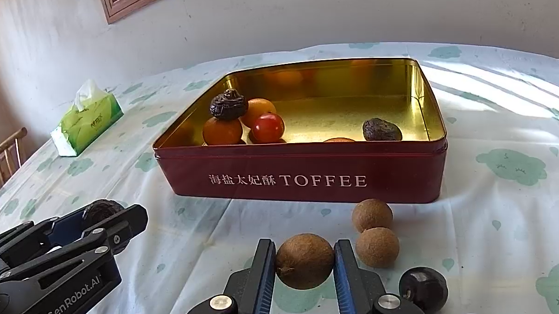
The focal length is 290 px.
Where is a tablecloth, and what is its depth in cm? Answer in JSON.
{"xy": [537, 139], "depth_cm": 21.7}
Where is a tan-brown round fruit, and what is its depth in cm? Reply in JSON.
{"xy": [304, 261], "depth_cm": 10.9}
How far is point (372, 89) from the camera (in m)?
0.32
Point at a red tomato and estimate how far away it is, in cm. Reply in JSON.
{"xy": [267, 128], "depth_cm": 26.9}
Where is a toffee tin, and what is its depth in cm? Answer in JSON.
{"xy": [306, 180], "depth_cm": 20.0}
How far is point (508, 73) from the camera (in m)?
0.34
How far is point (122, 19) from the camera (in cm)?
72.0
